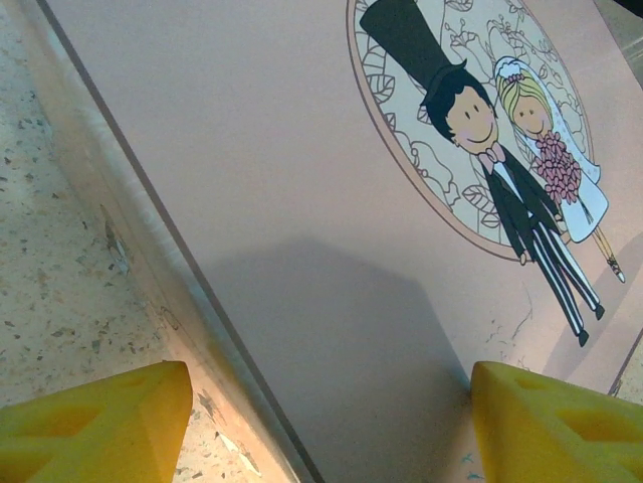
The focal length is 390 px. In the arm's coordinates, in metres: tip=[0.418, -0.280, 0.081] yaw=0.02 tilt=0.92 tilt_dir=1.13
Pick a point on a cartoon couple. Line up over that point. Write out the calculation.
Cartoon couple: pixel (458, 106)
Going straight down, the gripper lands at: (326, 384)
Offset right in the picture ≈ 0.037 m
Offset up in the picture ≈ 0.081 m
Picture right, in the arm's axes = (cos(yaw), sin(yaw)) = (cos(0.02), sin(0.02)) = (1.000, 0.020)
Picture up, in the arm's axes = (-sin(yaw), cos(yaw)) = (-0.020, 1.000)
Move = offset right · picture right + offset up · picture up = 0.037 · (1.000, 0.020) + 0.081 · (-0.020, 1.000) = (0.035, 0.082) m
New position = tip + move = (0.418, -0.280) + (0.035, 0.082) = (0.453, -0.198) m
Length of the move = √(0.035² + 0.082²) = 0.089 m
Already lined up (within 0.02 m)? 0.089 ≥ 0.02, so no
